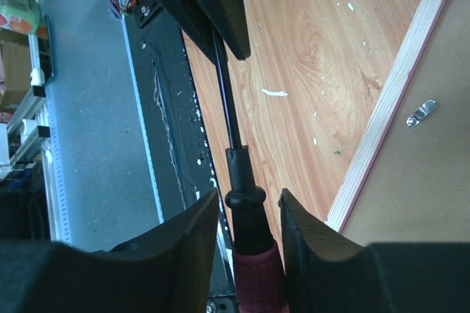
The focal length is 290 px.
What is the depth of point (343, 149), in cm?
25.8
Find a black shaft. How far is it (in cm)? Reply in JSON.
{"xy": [223, 76], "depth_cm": 10.6}
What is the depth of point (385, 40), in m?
0.24
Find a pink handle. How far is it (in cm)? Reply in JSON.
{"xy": [258, 269], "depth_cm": 11.0}
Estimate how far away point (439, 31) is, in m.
0.21
